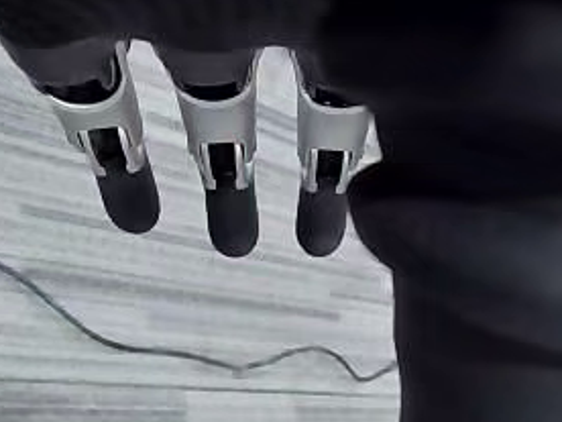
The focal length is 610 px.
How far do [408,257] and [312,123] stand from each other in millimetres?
83

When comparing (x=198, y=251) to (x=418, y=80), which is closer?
(x=418, y=80)

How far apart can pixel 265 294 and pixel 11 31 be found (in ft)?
2.418

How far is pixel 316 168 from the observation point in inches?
6.30

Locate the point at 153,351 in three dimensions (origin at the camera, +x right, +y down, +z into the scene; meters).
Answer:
(-0.146, 0.162, 0.704)

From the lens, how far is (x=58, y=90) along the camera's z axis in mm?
136

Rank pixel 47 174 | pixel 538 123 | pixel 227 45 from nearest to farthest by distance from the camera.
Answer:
pixel 538 123 → pixel 227 45 → pixel 47 174

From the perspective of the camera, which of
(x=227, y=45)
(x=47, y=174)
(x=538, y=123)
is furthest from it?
(x=47, y=174)

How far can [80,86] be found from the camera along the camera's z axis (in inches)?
5.32

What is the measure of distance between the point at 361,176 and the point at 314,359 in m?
0.778

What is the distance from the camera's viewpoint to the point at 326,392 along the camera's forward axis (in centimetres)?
81.0

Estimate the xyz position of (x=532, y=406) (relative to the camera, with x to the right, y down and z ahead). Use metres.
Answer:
(0.027, 0.021, 0.062)

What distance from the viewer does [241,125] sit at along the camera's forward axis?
0.512 feet

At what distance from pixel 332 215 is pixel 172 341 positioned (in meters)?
0.581

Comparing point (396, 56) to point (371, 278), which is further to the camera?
point (371, 278)

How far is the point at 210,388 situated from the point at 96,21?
26.83 inches

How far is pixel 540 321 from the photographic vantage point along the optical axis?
0.185 feet

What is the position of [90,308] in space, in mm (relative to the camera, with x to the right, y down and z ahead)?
(-207, 109, 688)

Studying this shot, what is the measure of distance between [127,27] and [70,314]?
63.4cm

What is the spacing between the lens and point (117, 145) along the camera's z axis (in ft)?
0.535

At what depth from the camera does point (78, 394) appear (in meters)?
0.643

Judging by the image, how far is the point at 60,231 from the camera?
0.706 meters
